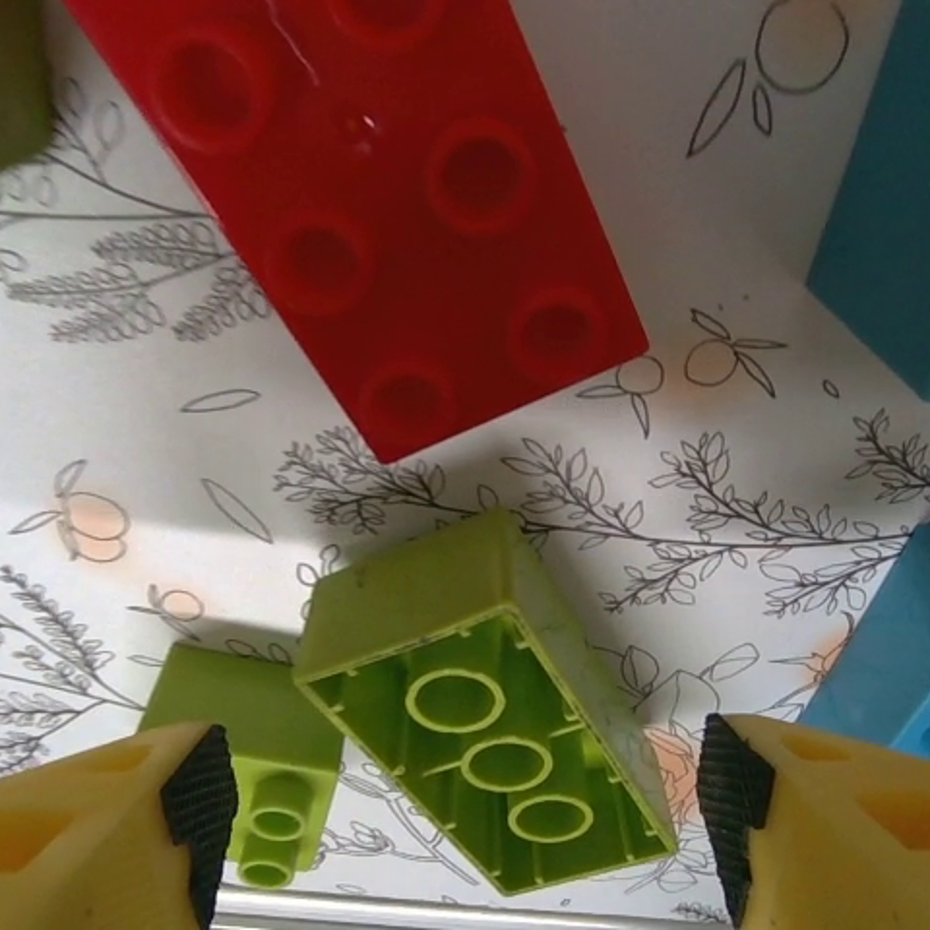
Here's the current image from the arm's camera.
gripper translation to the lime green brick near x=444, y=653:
left 0.00 m / up 0.01 m / forward 0.01 m
